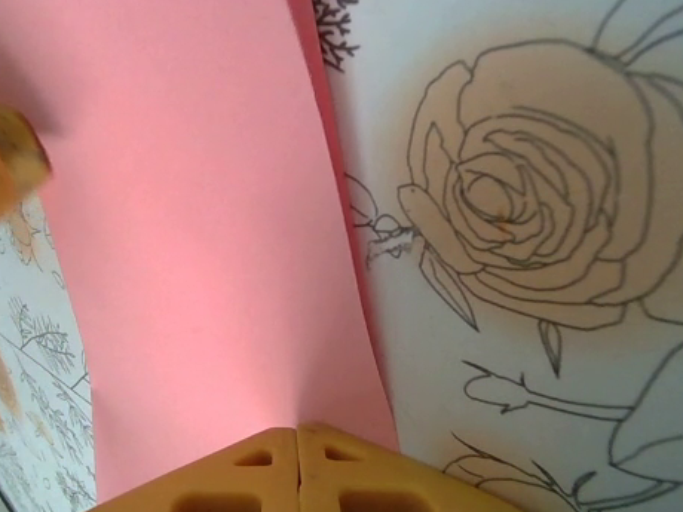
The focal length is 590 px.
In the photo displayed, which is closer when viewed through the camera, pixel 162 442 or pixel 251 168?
pixel 251 168

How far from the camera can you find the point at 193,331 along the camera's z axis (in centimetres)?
10.1

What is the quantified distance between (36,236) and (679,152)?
143mm

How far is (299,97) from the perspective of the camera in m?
0.06

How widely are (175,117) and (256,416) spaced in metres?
0.05

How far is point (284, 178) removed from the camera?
0.07 metres

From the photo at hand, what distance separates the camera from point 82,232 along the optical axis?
12.0 cm

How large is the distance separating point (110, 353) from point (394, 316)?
88 millimetres

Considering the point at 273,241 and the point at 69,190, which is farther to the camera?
the point at 69,190

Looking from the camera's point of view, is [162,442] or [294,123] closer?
[294,123]

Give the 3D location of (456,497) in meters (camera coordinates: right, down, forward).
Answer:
(0.013, 0.028, 0.070)

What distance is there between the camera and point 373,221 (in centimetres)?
6.7

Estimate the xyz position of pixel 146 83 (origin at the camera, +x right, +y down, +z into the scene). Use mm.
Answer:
(-28, -25, 82)

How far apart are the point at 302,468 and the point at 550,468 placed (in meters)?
0.03

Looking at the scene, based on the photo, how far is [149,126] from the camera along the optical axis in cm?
8.5

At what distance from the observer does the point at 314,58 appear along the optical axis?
0.205ft

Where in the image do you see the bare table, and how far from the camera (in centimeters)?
(566,109), 4.9 centimeters

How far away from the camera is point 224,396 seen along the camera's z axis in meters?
0.10
